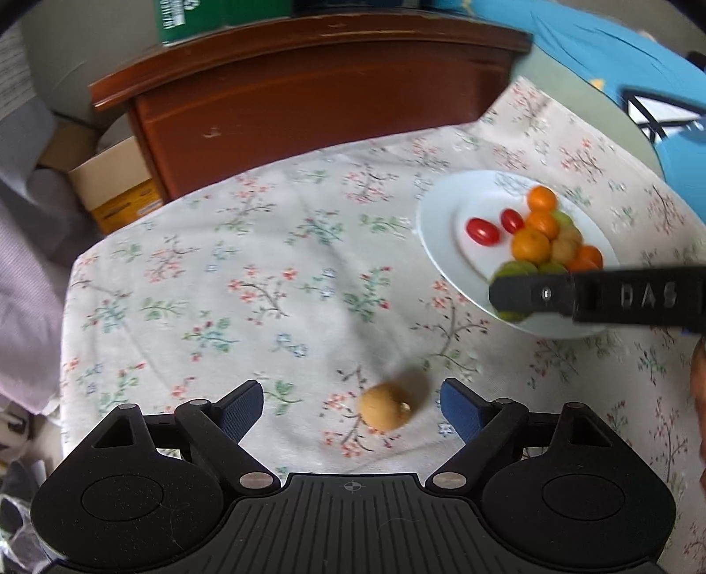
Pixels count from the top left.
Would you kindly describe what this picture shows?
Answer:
An open black gripper is over a white cloth with a floral print, with a small round brownish fruit-like item lying between its jaws, a white plate of colourful fruit-like items to the upper right, and a reddish-brown wooden piece of furniture behind.
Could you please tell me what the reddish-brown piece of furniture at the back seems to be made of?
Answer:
It seems to be made of polished wood.
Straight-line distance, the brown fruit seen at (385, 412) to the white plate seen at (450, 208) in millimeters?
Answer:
199mm
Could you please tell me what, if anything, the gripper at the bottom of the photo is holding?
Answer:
The gripper doesn't appear to be holding anything, as its jaws are open.
